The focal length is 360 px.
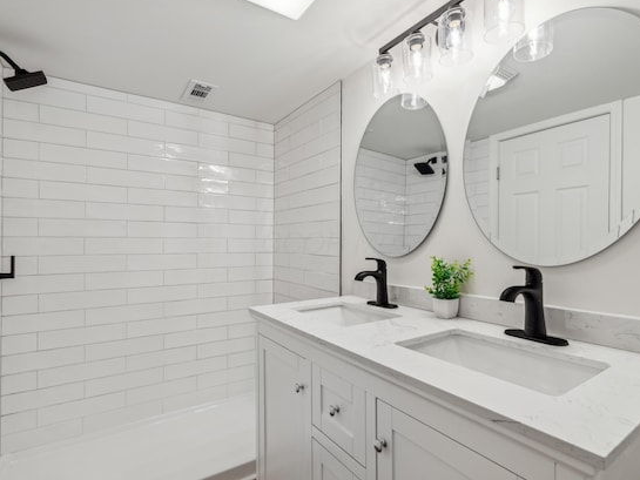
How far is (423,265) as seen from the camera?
1.61 meters

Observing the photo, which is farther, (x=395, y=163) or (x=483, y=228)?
(x=395, y=163)

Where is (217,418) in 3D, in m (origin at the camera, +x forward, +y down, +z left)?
(2.48, 1.23, 0.70)

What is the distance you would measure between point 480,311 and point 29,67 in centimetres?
266

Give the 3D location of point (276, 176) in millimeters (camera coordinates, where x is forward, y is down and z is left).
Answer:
(2899, -511, 344)

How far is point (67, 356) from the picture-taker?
7.30ft

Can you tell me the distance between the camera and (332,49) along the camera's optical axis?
1.84 m

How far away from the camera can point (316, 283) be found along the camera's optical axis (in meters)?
2.34

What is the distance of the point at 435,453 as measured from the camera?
769 millimetres

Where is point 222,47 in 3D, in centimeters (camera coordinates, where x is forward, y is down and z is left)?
(185, -98, 49)

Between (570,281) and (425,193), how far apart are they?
687 millimetres

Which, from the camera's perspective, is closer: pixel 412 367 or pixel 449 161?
pixel 412 367

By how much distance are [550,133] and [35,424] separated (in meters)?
2.94

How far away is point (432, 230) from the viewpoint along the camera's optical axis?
1.55m

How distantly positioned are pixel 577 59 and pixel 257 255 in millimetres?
2298

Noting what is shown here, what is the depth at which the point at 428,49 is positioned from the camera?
4.83ft

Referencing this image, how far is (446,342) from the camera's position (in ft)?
3.92

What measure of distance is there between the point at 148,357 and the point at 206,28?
202cm

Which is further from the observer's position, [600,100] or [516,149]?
[516,149]

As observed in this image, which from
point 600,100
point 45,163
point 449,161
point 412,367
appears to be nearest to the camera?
point 412,367

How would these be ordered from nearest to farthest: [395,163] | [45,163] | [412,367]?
[412,367] < [395,163] < [45,163]

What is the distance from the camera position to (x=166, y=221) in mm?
2518

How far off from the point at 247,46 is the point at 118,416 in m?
2.35
